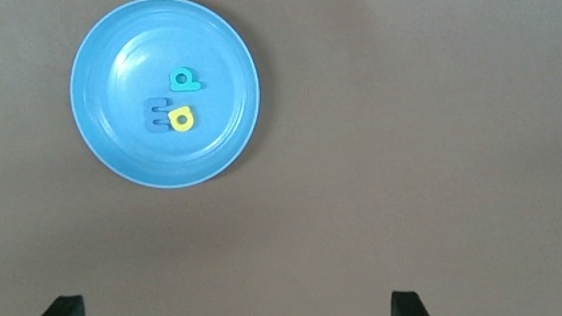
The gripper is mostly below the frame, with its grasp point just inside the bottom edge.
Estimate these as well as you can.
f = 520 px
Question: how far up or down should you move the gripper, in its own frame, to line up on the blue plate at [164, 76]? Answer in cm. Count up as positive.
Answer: 6.2

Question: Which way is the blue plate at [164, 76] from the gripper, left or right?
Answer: left

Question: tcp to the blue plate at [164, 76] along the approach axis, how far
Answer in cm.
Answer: 39.0

